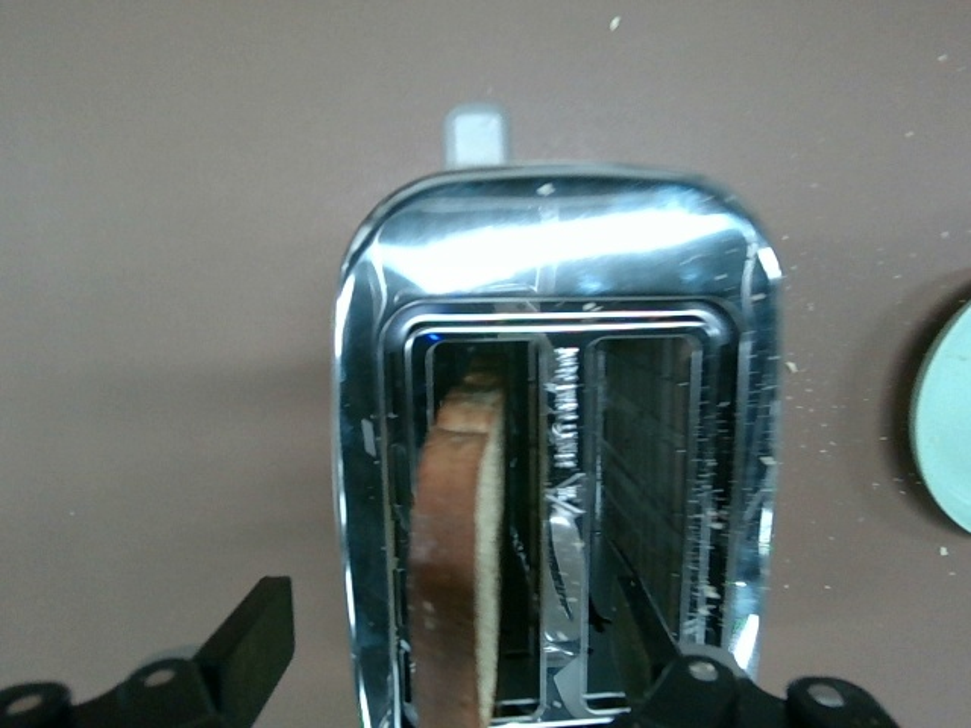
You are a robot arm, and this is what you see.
How should the TCP move vertically in its camera image, up or down, to point straight at the slice? Up.
